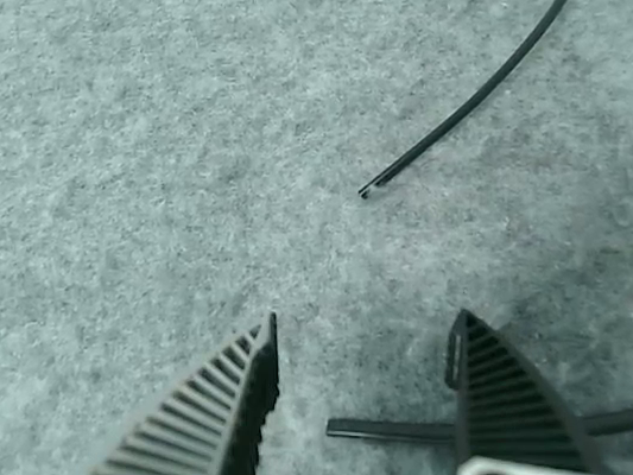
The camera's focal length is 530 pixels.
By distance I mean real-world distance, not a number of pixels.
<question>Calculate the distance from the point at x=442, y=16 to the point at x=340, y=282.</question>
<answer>11.8 centimetres</answer>
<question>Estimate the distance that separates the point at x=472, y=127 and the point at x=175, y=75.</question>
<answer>13.1 centimetres</answer>
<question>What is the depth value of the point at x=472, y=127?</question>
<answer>19.2 centimetres</answer>
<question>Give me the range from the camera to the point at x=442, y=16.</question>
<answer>21.6 centimetres</answer>
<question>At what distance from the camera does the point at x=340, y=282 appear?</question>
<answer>18.1 centimetres</answer>
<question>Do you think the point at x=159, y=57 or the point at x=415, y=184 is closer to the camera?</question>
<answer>The point at x=415, y=184</answer>
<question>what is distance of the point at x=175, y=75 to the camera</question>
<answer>23.9 centimetres</answer>
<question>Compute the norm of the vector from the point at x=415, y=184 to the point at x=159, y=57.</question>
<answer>13.6 centimetres</answer>
